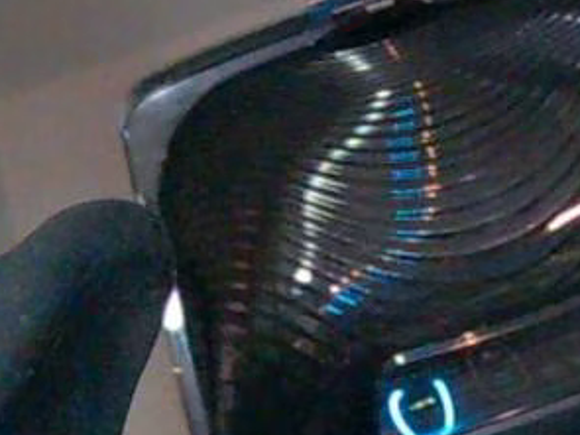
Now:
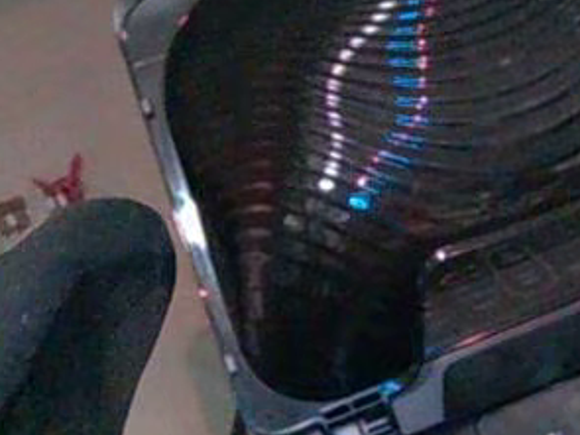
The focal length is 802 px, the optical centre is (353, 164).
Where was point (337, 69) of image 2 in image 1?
[315, 179]
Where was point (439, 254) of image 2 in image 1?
[398, 359]
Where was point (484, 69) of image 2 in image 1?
[455, 179]
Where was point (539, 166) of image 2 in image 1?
[503, 275]
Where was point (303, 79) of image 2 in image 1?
[281, 188]
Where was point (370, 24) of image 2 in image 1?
[353, 133]
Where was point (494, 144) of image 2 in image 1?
[460, 252]
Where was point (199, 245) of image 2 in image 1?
[180, 335]
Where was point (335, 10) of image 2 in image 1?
[323, 117]
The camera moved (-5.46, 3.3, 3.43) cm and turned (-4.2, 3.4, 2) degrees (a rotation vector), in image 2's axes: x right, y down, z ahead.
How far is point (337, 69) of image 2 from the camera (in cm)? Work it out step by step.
Match in image 1: (315, 179)
Lens distortion: small
Corrected for the turn = (315, 179) rotated by (4.2, -3.4, -2) degrees = (267, 122)
Shift in x = 267 - 337 = -70 px
Pixels from centre = 267 - 353 = -86 px
Depth = (focal length * move right - pixels from centre * move ahead) / shift = (802 * (-5.46) - (-86) * 3.43) / (-70) = (-4378.92 - (-294.98)) / (-70) = -4083.94 / (-70) = 58.3 cm
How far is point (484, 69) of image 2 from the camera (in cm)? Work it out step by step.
Match in image 1: (455, 179)
Lens distortion: small
Corrected for the turn = (455, 179) rotated by (4.2, -3.4, -2) degrees = (406, 118)
Shift in x = 406 - 484 = -78 px
Pixels from centre = 406 - 353 = 53 px
Depth = (focal length * move right - pixels from centre * move ahead) / shift = (802 * (-5.46) - 53 * 3.43) / (-78) = (-4378.92 - 181.79) / (-78) = -4560.71 / (-78) = 58.5 cm
